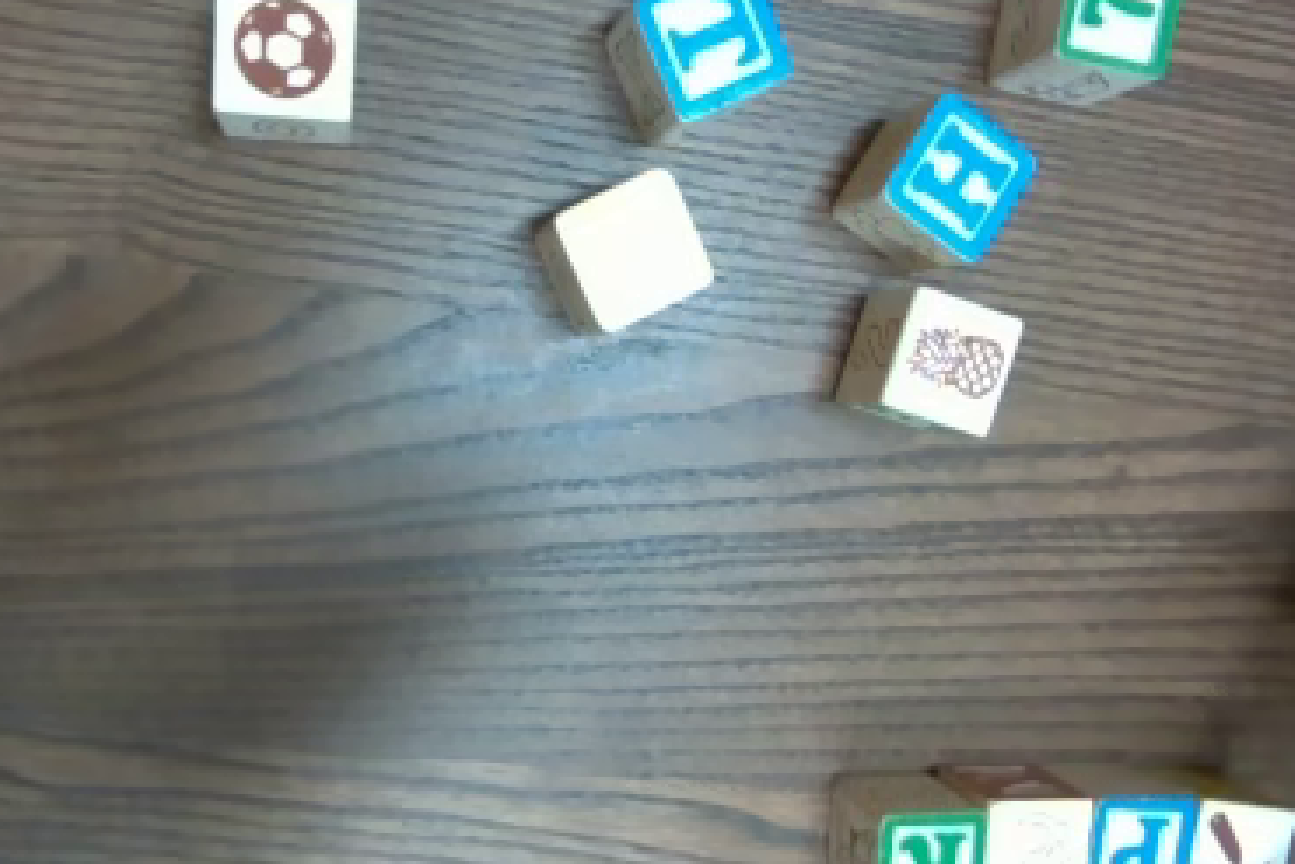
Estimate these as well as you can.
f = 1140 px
- I'm curious how wide the patterned block at (932, 355) is. Round it. Reply in plain English.
- Close to 4 cm.
- How much is the distance from the plain block at (628, 250) to the patterned block at (932, 355)? Round it. Reply in plain English.
- About 8 cm.
- Camera-to-plain block at (628, 250) range? Round it. Reply in plain English.
- Around 26 cm.
- What's the distance to the soccer-ball block at (285, 57) from the camera position? Round it. Reply in plain English.
- Depth: 25 cm.
